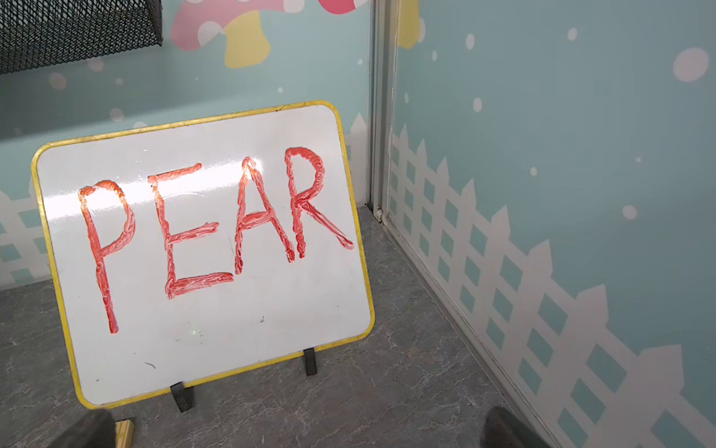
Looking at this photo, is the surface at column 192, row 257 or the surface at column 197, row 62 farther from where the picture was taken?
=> Checking the surface at column 192, row 257 against the surface at column 197, row 62, the farther from the camera turns out to be the surface at column 197, row 62.
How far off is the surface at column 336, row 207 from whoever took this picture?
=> Seen from the camera, the surface at column 336, row 207 lies at a depth of 46.8 centimeters.
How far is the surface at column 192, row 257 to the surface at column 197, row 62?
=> distance from the surface at column 192, row 257 to the surface at column 197, row 62 is roughly 30.1 centimeters
